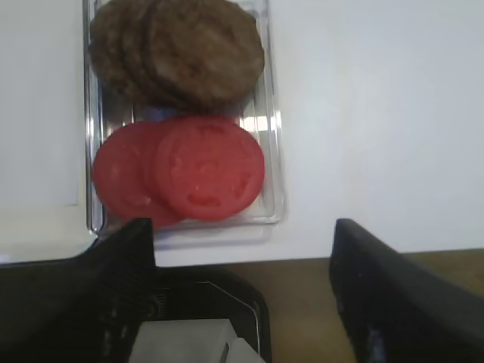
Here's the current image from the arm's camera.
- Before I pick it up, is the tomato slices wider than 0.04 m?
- yes
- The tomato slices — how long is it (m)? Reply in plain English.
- The estimate for the length of the tomato slices is 0.119 m.
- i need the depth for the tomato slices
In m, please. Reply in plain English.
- Along the camera's viewing axis, the tomato slices is 0.258 m out.
